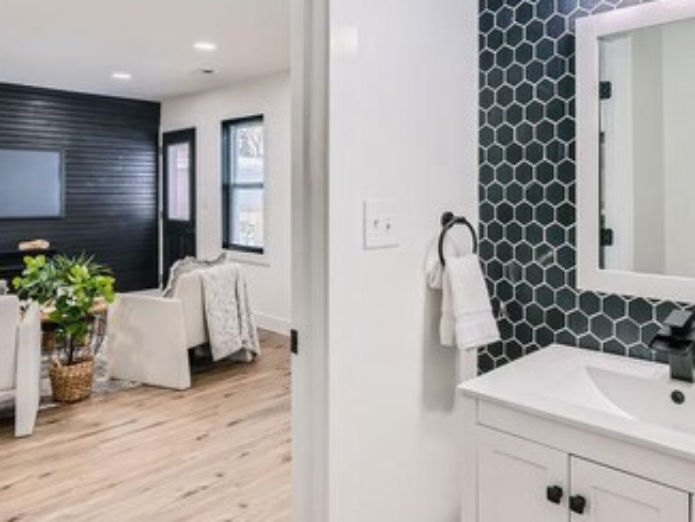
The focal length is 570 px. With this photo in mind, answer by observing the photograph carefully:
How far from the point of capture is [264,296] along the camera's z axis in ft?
19.5

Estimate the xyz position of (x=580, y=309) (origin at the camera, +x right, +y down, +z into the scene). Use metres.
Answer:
(0.70, 0.14, 1.66)

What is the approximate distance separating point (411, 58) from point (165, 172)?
6453 mm

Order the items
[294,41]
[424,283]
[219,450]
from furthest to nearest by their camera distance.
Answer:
[219,450] > [424,283] > [294,41]

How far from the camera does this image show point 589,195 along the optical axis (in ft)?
5.18

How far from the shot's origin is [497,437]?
54.2 inches

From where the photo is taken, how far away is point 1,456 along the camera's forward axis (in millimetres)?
3316

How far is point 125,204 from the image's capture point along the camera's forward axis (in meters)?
7.45

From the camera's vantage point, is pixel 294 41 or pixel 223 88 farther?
pixel 223 88

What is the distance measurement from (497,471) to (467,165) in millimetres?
934

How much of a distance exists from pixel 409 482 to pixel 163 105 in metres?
6.83

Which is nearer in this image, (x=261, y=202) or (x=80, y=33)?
(x=80, y=33)

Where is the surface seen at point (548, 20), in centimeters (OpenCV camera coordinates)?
(62, -74, 162)

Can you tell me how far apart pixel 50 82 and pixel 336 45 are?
19.8 ft

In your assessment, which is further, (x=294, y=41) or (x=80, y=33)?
(x=80, y=33)

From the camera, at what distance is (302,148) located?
4.79 ft

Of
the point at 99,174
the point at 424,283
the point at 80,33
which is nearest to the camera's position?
the point at 424,283

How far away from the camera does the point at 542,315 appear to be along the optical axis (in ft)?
5.75

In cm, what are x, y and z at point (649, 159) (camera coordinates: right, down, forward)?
(85, -29, 149)

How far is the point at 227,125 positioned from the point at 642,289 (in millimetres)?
5572

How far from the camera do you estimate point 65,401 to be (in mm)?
4039

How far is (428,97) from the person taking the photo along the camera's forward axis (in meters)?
1.68

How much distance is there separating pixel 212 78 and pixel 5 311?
3.30 m
